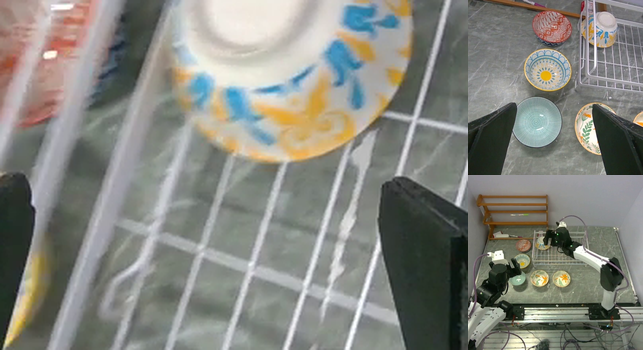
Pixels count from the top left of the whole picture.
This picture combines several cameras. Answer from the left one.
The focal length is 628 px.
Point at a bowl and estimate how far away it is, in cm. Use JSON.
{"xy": [292, 36], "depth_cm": 25.2}
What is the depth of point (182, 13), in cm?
27.9
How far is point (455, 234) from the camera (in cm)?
10.6
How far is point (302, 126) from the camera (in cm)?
27.1
